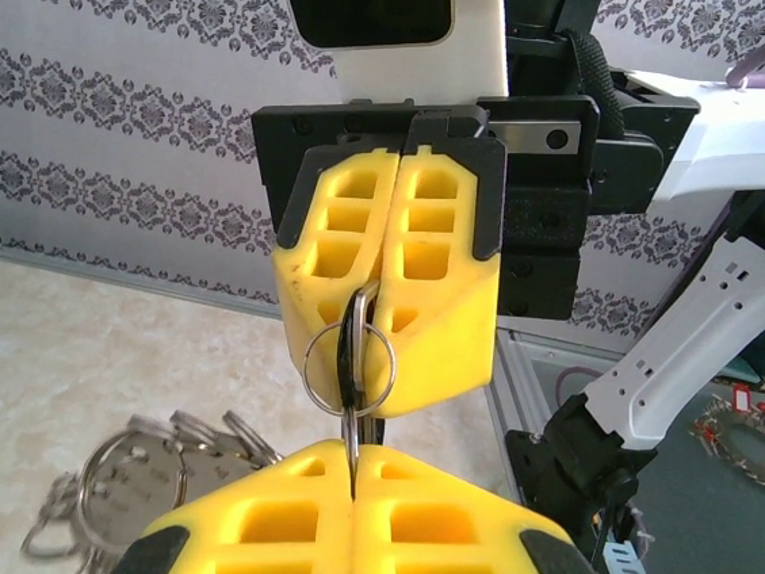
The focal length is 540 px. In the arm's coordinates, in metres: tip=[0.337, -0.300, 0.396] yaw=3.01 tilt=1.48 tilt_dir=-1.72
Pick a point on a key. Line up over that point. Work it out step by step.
Key: pixel (356, 356)
Spot straight below the gripper: below the picture
Offset right in the picture ≈ -0.002 m
Offset up in the picture ≈ 0.017 m
Picture right, in the arm's axes = (cos(yaw), sin(yaw)) = (cos(3.01), sin(3.01)) = (-0.991, 0.131)
Picture up, in the arm's axes = (-sin(yaw), cos(yaw)) = (-0.131, -0.991)
Move = offset right * picture right + offset up * picture up = -0.002 * (-0.991, 0.131) + 0.017 * (-0.131, -0.991) = (0.000, -0.017) m
New position = tip + move = (0.337, -0.300) + (0.000, -0.017) = (0.337, -0.317) m
Distance to move = sqrt(0.000^2 + (-0.017)^2) = 0.017 m
Lined up before the move (within 0.02 m)? 0.017 < 0.02, so yes
